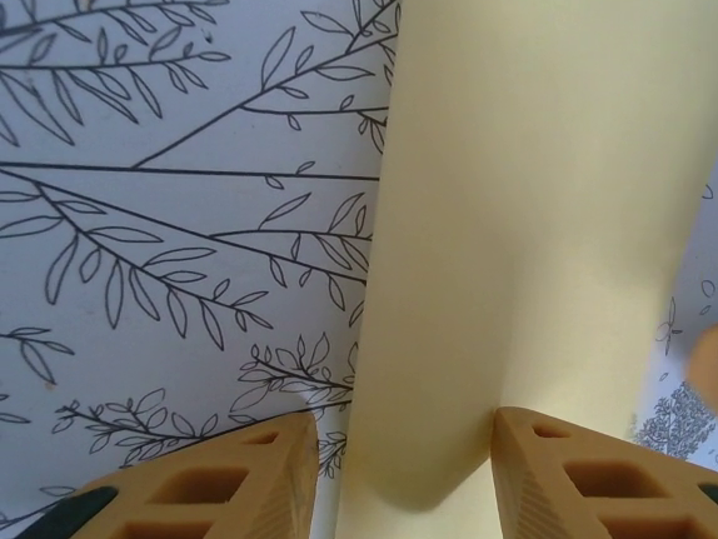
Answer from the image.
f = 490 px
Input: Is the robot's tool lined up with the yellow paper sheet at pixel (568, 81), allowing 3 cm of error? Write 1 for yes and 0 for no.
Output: 0
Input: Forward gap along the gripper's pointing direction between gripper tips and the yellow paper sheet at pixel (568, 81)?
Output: 3 cm
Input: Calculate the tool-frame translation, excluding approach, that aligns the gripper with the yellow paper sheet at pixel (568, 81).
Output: 3 cm to the right, then 6 cm up
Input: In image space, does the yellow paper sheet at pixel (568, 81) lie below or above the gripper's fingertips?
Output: above
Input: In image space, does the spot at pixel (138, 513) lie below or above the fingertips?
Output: below
